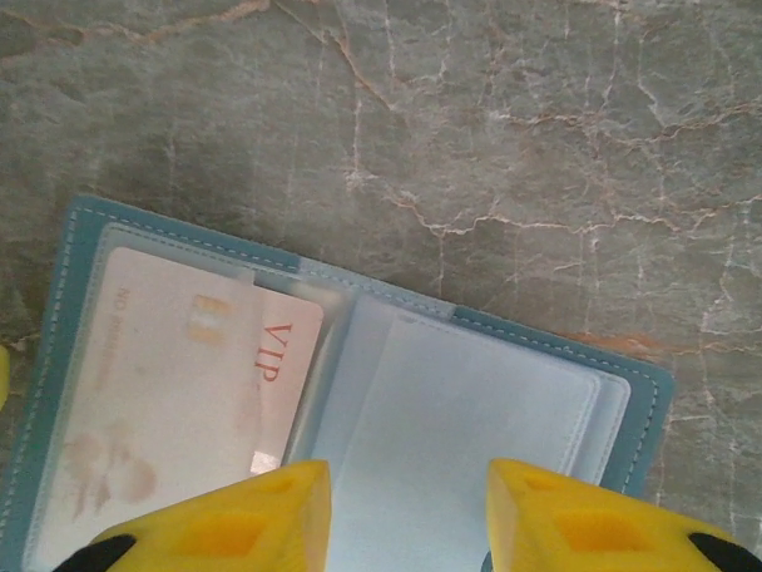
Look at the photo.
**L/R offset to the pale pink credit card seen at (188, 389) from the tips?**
Left: 57 mm

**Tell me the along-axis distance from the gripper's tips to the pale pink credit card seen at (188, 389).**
Roughly 35 mm

